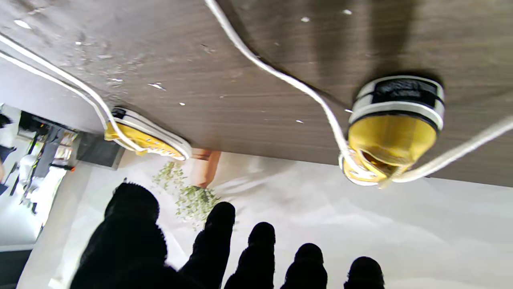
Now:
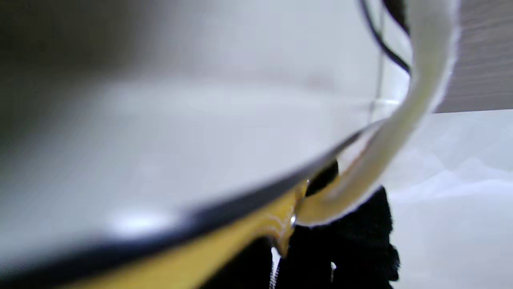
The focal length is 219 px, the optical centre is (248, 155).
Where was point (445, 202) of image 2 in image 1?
[320, 220]
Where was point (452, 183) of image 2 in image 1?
[325, 207]
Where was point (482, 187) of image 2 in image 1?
[342, 211]
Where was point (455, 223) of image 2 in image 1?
[324, 237]
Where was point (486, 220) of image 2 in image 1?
[342, 235]
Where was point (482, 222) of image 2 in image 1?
[340, 237]
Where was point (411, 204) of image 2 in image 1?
[300, 221]
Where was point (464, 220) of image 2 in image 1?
[330, 235]
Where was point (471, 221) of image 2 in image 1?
[334, 236]
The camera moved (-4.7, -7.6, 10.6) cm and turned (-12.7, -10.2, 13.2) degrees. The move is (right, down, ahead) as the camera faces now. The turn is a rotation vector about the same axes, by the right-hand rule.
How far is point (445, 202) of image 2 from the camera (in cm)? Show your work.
In image 1: (320, 220)
Lens distortion: small
Corrected for the turn = (320, 220) rotated by (12.7, 10.2, -13.2) degrees = (371, 150)
Shift in x = 371 - 445 = -74 px
Pixels from centre = 371 - 248 = 123 px
Depth = (focal length * move right - pixels from centre * move ahead) / shift = (219 * (-4.7) - 123 * 10.6) / (-74) = (-1029.3 - 1303.8) / (-74) = -2333.1 / (-74) = 31.5 cm
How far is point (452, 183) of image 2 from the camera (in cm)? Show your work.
In image 1: (325, 207)
Lens distortion: small
Corrected for the turn = (325, 207) rotated by (12.7, 10.2, -13.2) degrees = (375, 135)
Shift in x = 375 - 452 = -77 px
Pixels from centre = 375 - 248 = 127 px
Depth = (focal length * move right - pixels from centre * move ahead) / shift = (219 * (-4.7) - 127 * 10.6) / (-77) = (-1029.3 - 1346.2) / (-77) = -2375.5 / (-77) = 30.9 cm
